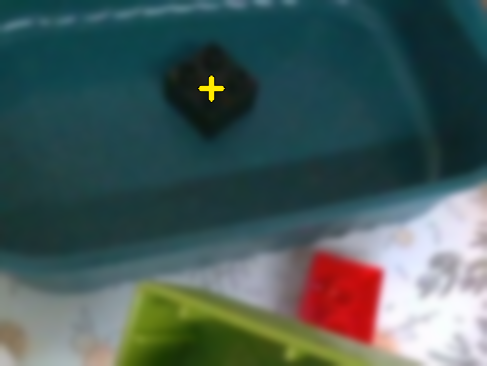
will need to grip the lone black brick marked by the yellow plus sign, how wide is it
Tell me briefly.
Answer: I'd say 3.6 cm.
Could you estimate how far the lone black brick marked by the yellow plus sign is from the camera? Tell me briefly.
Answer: Depth: 28.3 cm.
